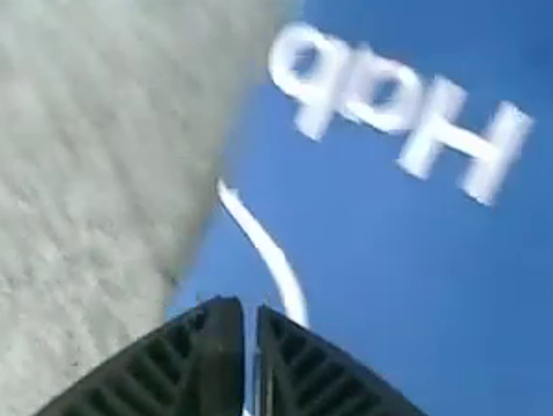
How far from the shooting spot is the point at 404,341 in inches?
7.17

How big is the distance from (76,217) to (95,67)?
43mm

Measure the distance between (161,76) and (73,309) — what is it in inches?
2.88

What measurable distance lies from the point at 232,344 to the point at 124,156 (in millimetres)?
114

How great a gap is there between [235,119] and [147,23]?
0.033m

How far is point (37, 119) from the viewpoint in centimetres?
22.3

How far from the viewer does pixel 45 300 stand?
0.241 metres

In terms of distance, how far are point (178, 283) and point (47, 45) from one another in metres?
0.074

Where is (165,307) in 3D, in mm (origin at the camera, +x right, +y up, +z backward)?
(-32, -29, -240)

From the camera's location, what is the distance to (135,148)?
22.5 cm

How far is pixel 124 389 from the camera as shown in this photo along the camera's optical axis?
110mm

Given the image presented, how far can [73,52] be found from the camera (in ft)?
0.711

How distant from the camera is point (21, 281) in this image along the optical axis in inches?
9.43

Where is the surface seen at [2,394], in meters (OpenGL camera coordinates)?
(-0.081, -0.055, -0.251)

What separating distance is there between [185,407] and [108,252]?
12.9 cm

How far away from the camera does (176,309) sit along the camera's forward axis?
23.8cm

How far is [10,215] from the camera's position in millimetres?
233

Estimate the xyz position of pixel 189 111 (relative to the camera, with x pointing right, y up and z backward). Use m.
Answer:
(-0.023, 0.026, -0.221)
